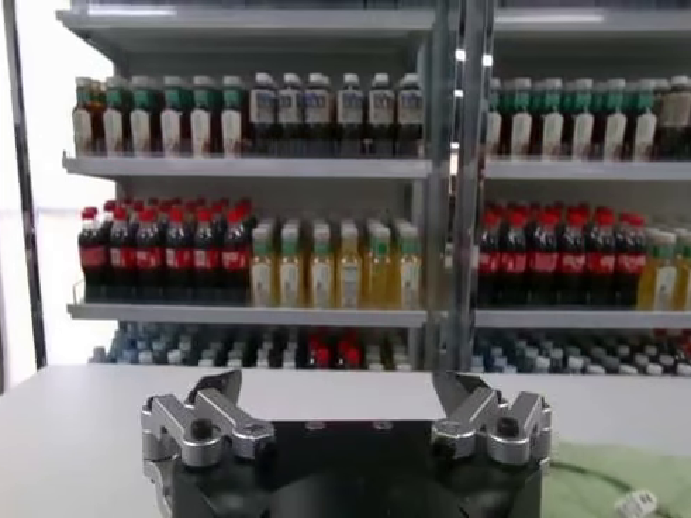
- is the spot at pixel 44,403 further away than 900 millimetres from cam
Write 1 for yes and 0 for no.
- 0
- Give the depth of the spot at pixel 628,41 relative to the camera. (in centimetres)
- About 123.7 centimetres from the camera.
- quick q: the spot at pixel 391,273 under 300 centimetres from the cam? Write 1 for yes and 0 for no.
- 1
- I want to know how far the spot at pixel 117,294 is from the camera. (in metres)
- 1.132 metres from the camera.
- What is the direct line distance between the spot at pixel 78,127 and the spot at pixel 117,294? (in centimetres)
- Around 41.9 centimetres.
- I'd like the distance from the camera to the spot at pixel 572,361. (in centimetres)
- Approximately 120.2 centimetres.
